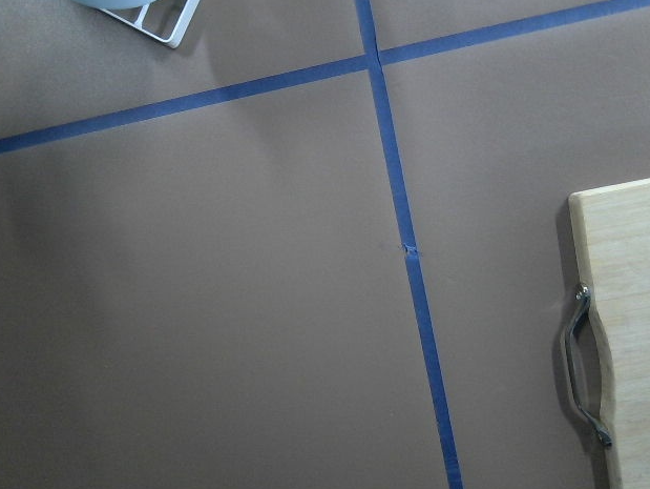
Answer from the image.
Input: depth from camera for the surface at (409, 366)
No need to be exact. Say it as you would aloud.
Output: thirty-five centimetres
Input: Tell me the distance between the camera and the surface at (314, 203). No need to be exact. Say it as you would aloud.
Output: thirty-five centimetres
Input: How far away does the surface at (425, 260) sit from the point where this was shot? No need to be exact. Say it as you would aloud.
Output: thirty-five centimetres
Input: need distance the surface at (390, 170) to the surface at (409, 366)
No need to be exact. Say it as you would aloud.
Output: fourteen centimetres
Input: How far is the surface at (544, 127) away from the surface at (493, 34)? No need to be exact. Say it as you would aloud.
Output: seven centimetres
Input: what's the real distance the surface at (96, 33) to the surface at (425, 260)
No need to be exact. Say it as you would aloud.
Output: twenty-eight centimetres
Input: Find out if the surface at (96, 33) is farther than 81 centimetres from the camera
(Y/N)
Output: N
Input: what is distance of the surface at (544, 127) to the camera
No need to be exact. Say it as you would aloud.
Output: thirty-three centimetres
